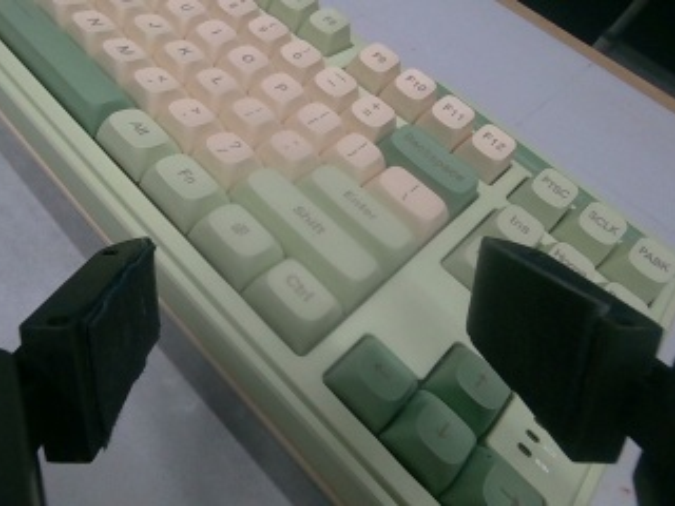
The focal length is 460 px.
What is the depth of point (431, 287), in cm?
13.8
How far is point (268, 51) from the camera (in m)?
0.18
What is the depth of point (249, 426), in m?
0.13
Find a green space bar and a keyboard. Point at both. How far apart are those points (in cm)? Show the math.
Green space bar: at (74, 79), depth ≈ 14.8 cm
Keyboard: at (239, 133), depth ≈ 15.4 cm
Offset in the image plane ≈ 5.5 cm
Depth offset = 15.4 - 14.8 = 0.6 cm
Total distance = sqrt(offset in the image plane^2 + depth offset^2) = sqrt(5.5^2 + 0.6^2) = 5.5 cm
